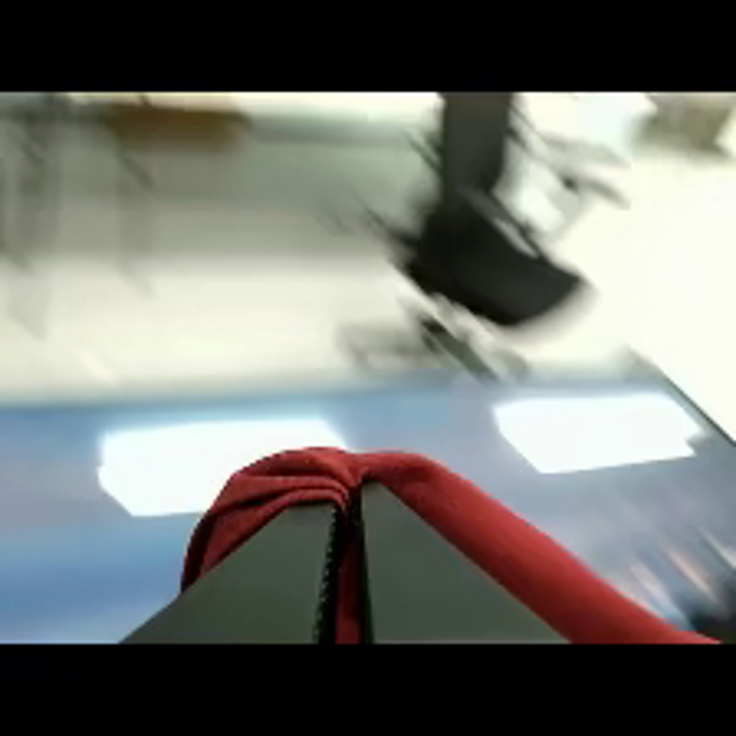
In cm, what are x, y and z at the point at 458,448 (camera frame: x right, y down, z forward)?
(16.4, 9.6, 112.3)

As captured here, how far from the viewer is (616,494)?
112.2cm

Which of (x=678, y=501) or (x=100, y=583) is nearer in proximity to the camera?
(x=100, y=583)

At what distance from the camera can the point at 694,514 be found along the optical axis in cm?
112.9

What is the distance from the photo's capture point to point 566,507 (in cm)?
107.9

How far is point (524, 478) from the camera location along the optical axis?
1106mm

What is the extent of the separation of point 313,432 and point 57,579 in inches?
15.49

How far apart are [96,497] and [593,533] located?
637 mm

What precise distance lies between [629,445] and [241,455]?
603 mm

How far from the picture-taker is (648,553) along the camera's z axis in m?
1.047

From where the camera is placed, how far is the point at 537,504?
3.510 feet

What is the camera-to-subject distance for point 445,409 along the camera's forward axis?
118.7 centimetres

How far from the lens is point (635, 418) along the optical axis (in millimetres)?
1271

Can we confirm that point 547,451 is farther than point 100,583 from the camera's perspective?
Yes

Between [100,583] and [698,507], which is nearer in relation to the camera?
[100,583]

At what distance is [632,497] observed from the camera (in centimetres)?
112.6

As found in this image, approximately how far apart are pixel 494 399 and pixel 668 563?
0.346 metres

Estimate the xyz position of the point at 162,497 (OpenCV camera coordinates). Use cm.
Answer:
(-21.4, 13.9, 93.8)

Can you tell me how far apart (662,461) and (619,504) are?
0.484 ft

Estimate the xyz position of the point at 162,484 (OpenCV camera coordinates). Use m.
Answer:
(-0.218, 0.126, 0.953)

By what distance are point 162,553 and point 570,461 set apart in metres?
0.606
